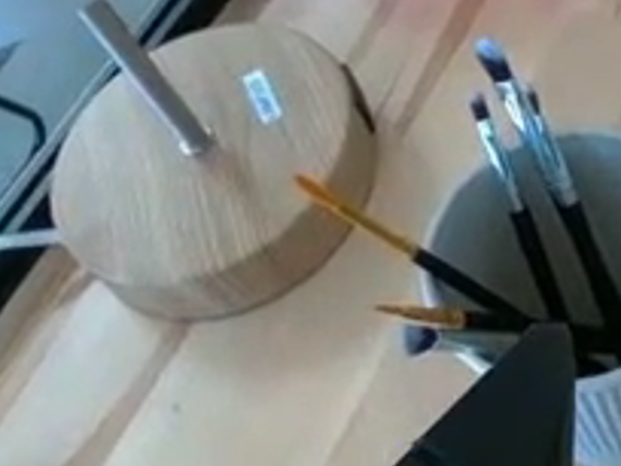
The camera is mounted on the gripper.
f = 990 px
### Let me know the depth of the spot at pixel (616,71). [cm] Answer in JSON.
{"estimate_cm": 42.3}

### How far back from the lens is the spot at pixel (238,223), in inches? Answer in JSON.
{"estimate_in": 16.2}

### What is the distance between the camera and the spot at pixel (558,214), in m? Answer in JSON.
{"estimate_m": 0.288}

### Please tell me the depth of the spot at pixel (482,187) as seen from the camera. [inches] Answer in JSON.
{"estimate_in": 11.3}

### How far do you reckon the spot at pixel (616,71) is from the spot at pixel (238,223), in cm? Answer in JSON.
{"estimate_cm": 17.7}

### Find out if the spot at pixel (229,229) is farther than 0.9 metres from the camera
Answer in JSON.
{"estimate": false}

